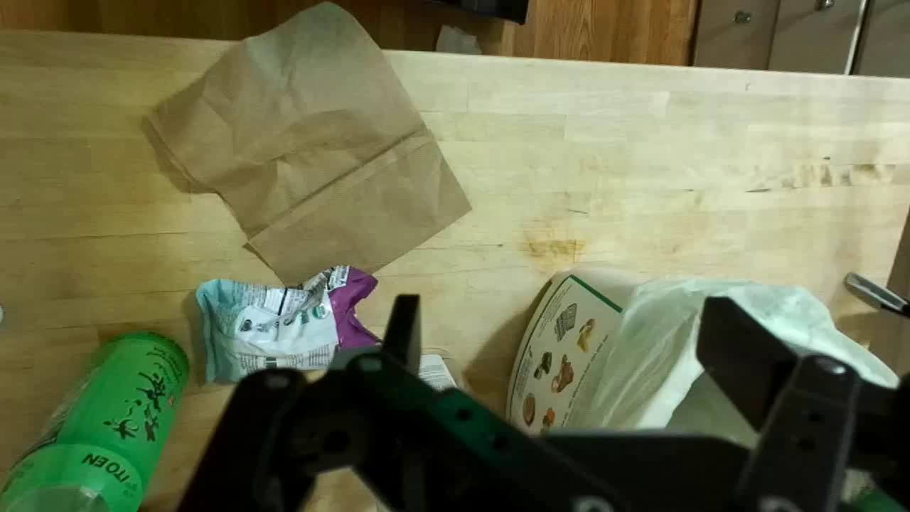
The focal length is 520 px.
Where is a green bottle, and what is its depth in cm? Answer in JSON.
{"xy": [106, 429], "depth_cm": 29.2}
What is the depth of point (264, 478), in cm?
8.3
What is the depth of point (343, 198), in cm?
41.8
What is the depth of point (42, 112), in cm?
34.9
